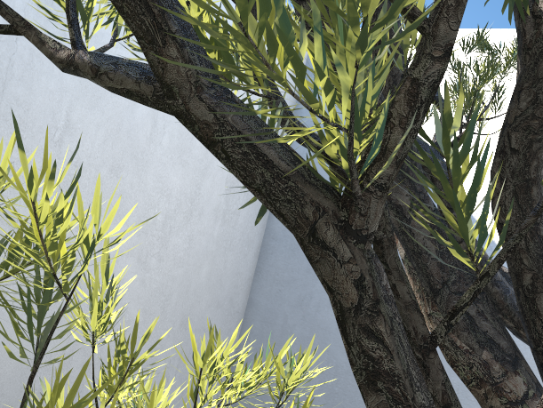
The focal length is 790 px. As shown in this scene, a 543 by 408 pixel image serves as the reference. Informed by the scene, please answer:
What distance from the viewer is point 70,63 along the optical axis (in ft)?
0.84

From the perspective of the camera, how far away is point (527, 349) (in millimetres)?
4278

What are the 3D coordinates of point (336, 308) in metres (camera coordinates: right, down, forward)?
(0.02, 0.03, 0.22)

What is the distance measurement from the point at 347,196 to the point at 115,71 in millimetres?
79

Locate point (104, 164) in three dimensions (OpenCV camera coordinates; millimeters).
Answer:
(-840, -201, 3933)

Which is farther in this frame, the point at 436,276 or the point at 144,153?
the point at 144,153

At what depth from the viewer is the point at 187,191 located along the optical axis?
4524mm

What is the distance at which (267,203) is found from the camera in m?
0.22

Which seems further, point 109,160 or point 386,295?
point 109,160

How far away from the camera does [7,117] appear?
11.2 ft

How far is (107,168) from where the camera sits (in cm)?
396

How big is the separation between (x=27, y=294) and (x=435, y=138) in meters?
1.06

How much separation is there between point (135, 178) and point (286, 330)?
1.53 meters

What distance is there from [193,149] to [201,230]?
497 millimetres

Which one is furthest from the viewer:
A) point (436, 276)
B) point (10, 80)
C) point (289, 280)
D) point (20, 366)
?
point (289, 280)

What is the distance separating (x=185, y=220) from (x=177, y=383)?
1010mm

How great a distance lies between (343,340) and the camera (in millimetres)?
224

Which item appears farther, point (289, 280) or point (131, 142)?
point (289, 280)

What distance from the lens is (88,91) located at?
3.79m

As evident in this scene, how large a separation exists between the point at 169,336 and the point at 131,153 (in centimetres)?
115

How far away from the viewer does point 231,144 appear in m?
0.22

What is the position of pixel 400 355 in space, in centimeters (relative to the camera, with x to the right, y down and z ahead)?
(4, 4, 22)

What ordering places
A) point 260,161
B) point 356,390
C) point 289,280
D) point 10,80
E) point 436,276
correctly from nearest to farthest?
point 260,161 → point 436,276 → point 10,80 → point 356,390 → point 289,280
